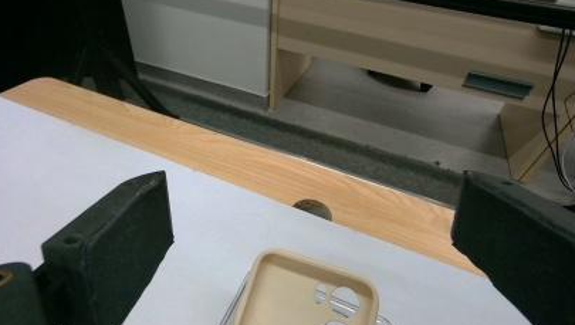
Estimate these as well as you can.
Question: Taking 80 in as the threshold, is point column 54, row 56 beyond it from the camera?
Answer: no

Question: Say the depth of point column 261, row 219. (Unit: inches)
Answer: about 12.9 in

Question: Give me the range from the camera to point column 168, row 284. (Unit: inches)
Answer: about 10.6 in

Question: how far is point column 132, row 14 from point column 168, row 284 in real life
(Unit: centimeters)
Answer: about 167.3 cm

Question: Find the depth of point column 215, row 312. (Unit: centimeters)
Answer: about 25.4 cm

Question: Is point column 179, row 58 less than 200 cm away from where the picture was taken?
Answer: yes

